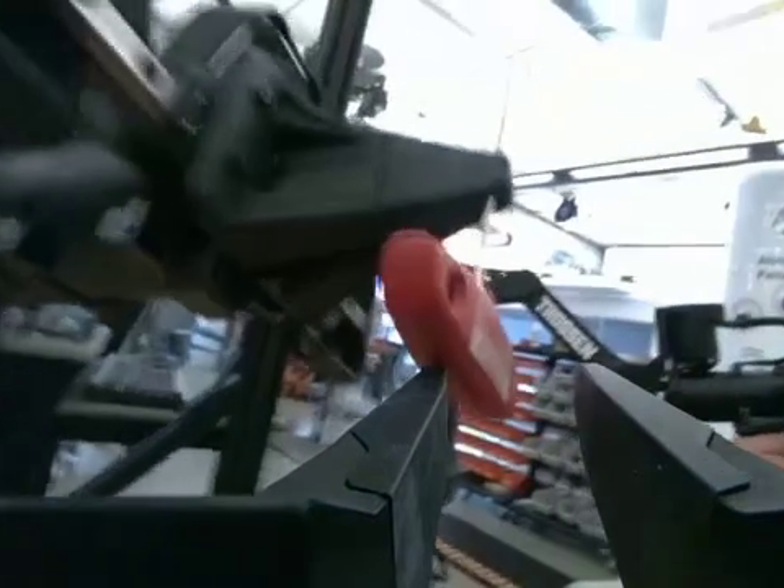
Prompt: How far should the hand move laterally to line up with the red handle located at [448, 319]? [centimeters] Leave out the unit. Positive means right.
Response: -1.3

